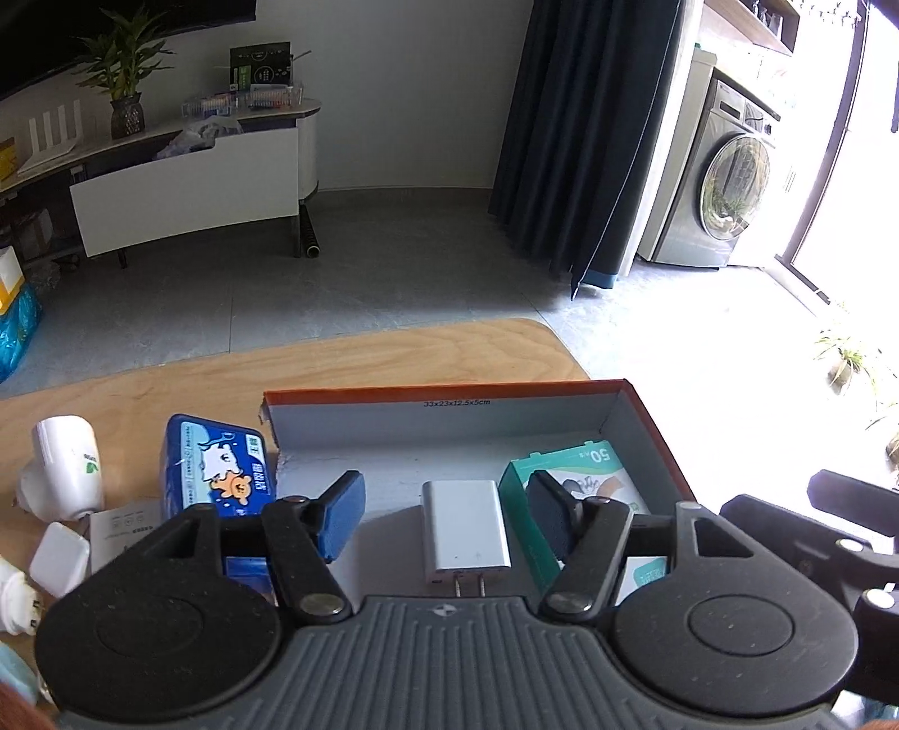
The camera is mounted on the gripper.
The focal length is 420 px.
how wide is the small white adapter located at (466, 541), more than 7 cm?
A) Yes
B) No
B) No

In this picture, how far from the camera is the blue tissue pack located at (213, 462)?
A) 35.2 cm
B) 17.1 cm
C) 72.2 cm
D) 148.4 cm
B) 17.1 cm

